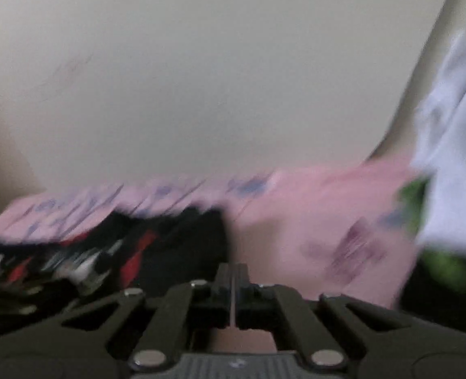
From the viewpoint of this photo, the pink sheet at x=312, y=227 is 12.0 inches away.
The spot at pixel x=298, y=170 appears at a camera distance of 15.6 inches.
The distance of the spot at pixel x=52, y=69 from the pink sheet at x=312, y=227 is about 18.1 inches.
Straight-line distance, the spot at pixel x=287, y=36 to the spot at pixel x=87, y=86: 12.1 inches.
Comparing the spot at pixel x=152, y=158 with the spot at pixel x=381, y=121, the object at greater depth is the spot at pixel x=152, y=158.
The camera's distance to the spot at pixel x=429, y=20 comes out to 9.6 inches.
The distance from the camera to the spot at pixel x=87, y=86 is 16.3 inches.
The range from the camera to the spot at pixel x=287, y=36 is 12.2 inches.
